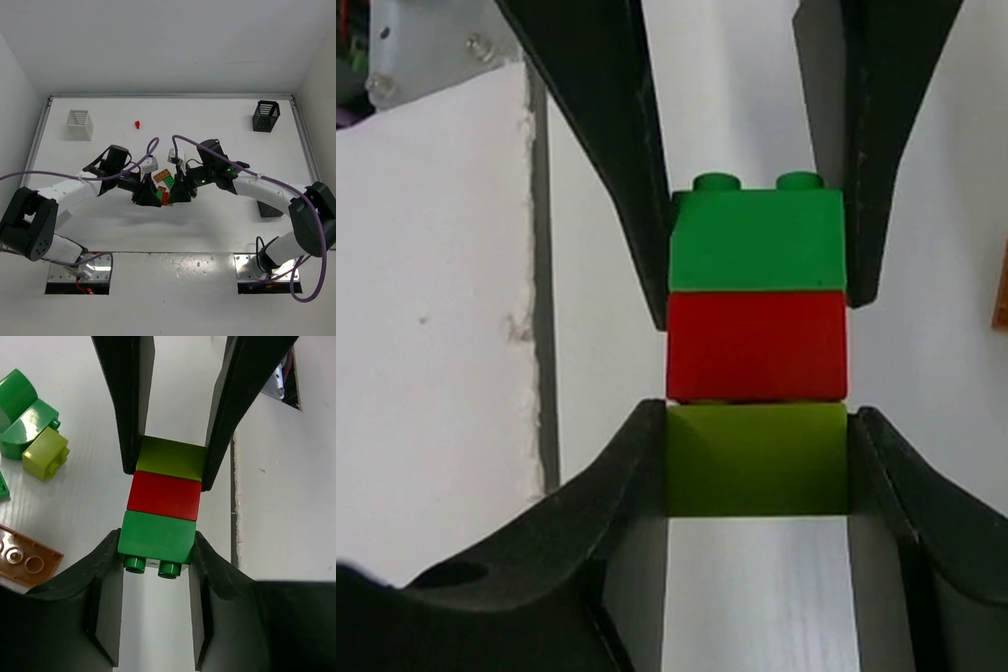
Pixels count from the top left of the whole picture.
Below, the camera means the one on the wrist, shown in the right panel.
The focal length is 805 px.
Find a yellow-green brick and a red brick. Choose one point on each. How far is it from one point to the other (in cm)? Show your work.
Yellow-green brick: at (756, 454), depth ~ 13.6 cm
Red brick: at (756, 345), depth ~ 13.8 cm
Difference across the image ~ 1.9 cm
Depth difference = 13.8 - 13.6 = 0.2 cm
Total distance = sqrt(difference across the image**2 + depth difference**2) = sqrt(1.9**2 + 0.2**2) = 1.9 cm
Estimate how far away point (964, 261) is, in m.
0.269
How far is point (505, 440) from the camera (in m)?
0.320
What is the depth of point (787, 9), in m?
0.314
